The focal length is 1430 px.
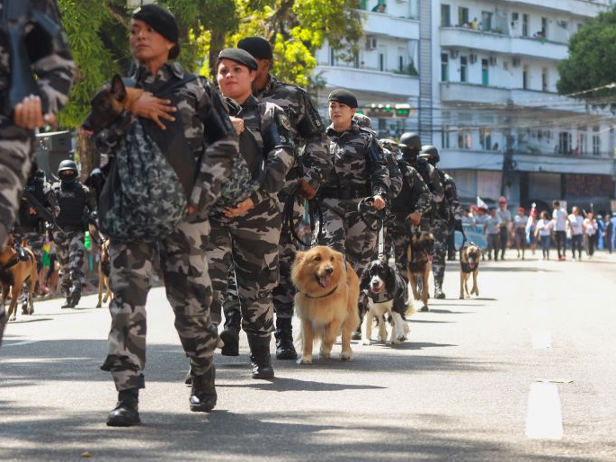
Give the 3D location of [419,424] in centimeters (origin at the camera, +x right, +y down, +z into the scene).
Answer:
(54, 94, 693)

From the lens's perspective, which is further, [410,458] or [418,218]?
[418,218]

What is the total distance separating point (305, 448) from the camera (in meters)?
6.13

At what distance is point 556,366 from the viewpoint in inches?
404

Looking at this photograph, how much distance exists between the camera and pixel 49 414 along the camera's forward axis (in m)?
7.22

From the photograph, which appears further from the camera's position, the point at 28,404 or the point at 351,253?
the point at 351,253

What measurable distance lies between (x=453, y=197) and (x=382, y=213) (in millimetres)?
7483

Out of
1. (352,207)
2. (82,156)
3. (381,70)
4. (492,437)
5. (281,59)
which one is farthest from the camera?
(381,70)

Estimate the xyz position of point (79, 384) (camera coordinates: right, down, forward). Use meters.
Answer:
(-1.40, 0.94, 8.76)

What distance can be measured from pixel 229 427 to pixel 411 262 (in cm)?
1114

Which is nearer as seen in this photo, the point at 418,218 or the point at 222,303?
the point at 222,303

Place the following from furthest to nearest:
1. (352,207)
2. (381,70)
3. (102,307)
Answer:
(381,70) → (102,307) → (352,207)

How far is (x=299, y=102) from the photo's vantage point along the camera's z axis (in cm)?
945

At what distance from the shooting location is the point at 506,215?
172 feet

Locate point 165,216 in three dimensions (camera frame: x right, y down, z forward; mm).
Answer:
(-644, -67, 6438)

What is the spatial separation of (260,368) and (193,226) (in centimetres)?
230

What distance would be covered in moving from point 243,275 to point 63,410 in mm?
1801

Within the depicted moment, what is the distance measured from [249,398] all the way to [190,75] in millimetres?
2019

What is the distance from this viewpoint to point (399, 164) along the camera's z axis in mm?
15587

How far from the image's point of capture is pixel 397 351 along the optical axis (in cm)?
1161

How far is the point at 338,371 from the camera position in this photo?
966 centimetres

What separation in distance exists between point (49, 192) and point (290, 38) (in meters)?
21.6

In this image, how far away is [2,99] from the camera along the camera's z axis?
532 centimetres
